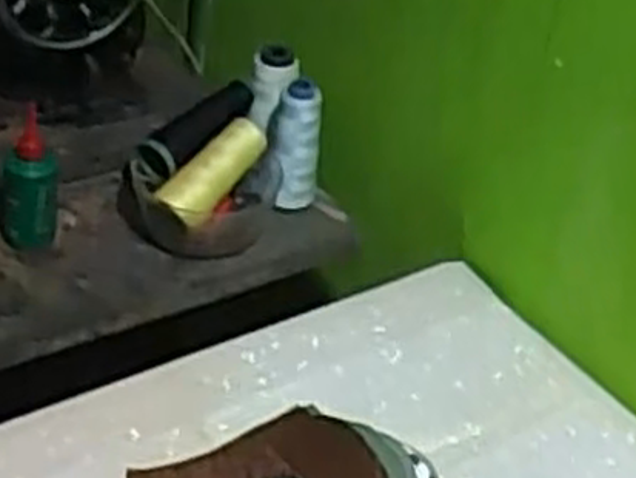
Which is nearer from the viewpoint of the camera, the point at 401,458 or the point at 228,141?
the point at 401,458

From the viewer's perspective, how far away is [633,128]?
2.547 feet

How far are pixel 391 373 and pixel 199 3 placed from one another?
69.1 centimetres

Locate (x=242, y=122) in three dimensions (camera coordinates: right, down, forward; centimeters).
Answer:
(-6.1, -9.5, 94.0)

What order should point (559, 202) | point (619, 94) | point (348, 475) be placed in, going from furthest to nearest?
point (559, 202) → point (619, 94) → point (348, 475)

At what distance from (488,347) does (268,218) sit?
0.209 metres

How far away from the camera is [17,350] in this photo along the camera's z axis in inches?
33.22

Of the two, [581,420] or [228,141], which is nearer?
[581,420]

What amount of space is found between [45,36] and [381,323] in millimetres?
366

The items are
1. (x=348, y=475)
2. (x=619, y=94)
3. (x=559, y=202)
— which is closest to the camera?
(x=348, y=475)

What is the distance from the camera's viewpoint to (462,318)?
90.0 centimetres

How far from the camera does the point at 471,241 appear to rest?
96.6cm

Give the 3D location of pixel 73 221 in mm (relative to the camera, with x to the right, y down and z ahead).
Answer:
(-199, -15, 944)

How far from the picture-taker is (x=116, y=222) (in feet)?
3.133

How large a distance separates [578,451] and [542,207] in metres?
0.186

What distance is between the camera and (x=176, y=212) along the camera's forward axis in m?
0.902

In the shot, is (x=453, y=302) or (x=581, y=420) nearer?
(x=581, y=420)

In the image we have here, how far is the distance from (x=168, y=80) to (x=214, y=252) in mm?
261

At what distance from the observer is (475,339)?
88.3 centimetres

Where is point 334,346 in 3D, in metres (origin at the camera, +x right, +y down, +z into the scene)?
(0.012, 0.078, 0.865)

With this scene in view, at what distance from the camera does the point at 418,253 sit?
40.67 inches

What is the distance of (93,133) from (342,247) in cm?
23.9

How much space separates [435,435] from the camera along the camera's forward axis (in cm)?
82.0
